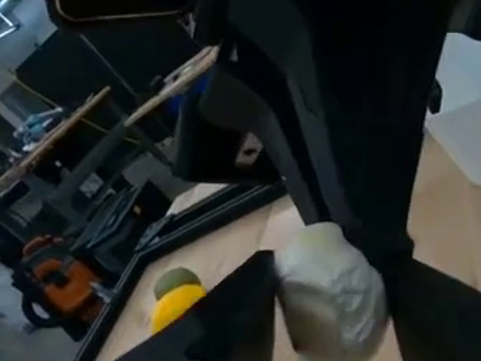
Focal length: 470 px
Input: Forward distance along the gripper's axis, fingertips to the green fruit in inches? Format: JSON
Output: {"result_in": 13.4}
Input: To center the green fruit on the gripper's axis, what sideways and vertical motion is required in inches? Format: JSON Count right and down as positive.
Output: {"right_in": -5.7, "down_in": 8.0}
